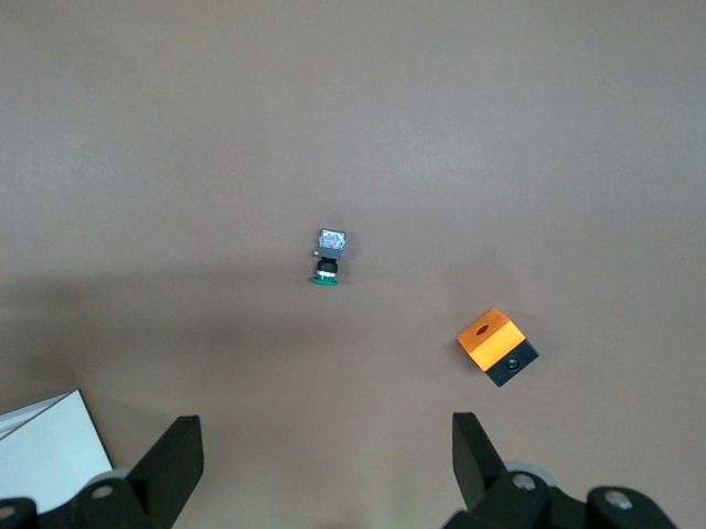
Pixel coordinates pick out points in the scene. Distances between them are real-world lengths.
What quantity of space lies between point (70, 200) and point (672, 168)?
86.6 centimetres

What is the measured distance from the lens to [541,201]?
0.610 metres

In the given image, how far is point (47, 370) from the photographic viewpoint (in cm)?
65.4

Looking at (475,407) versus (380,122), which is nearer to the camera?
(380,122)

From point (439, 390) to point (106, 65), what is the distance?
2.204 feet

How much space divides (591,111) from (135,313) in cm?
72.3

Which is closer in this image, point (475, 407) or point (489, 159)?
point (489, 159)

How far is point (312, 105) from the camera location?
591mm

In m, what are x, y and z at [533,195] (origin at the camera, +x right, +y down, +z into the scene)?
(0.255, -0.101, 0.609)

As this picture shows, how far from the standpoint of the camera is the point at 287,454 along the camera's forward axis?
67.5cm

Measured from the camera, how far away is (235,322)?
641mm

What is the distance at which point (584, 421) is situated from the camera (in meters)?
0.664

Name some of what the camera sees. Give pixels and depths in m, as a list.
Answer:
- orange block (496,344): 0.566 m

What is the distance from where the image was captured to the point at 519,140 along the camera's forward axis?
597mm

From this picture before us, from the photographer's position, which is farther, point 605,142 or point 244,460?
point 244,460

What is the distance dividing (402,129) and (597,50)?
28.5 centimetres

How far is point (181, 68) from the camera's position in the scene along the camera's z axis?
0.585m

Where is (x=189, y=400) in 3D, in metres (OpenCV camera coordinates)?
(-0.259, 0.209, 0.661)
